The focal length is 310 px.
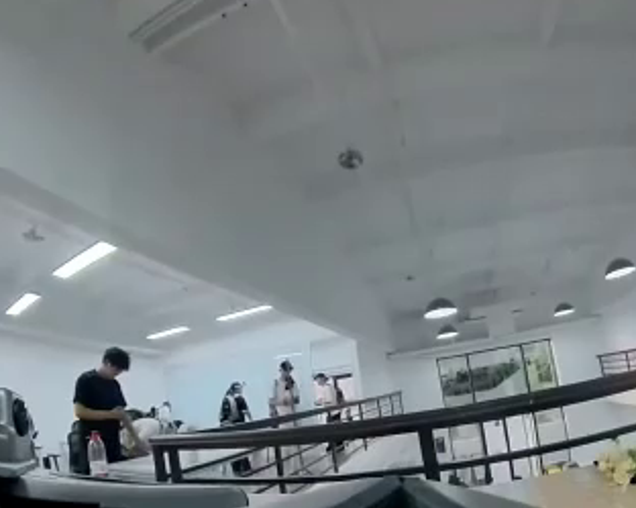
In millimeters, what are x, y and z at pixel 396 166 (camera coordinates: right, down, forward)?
(898, -1076, 3660)

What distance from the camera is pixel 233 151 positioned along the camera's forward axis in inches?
120.04

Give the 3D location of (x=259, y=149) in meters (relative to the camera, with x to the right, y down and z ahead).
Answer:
(-0.634, -1.110, 3.426)

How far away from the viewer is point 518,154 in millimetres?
3302

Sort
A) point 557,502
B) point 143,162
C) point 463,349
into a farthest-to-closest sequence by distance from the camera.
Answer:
point 463,349, point 143,162, point 557,502

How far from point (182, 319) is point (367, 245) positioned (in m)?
4.487

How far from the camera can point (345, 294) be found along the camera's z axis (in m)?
5.138

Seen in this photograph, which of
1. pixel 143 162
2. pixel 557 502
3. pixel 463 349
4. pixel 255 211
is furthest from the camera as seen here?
pixel 463 349

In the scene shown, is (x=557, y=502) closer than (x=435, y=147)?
Yes

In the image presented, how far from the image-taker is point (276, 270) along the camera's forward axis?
3499 mm

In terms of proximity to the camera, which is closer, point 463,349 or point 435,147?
point 435,147

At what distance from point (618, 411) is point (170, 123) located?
917.0 cm

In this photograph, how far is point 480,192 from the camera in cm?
396.5

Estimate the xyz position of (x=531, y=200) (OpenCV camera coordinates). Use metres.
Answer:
(3.117, -0.956, 3.987)

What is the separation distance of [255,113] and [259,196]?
0.824m

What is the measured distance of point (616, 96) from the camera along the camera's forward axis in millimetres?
2288

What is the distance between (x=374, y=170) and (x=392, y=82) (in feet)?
3.797

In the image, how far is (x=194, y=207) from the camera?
258.2 centimetres

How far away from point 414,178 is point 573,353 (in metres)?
5.251

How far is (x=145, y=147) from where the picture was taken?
220.5 cm

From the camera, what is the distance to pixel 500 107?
110.23 inches

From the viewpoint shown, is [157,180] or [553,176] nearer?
[157,180]

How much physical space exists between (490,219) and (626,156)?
2.257 meters
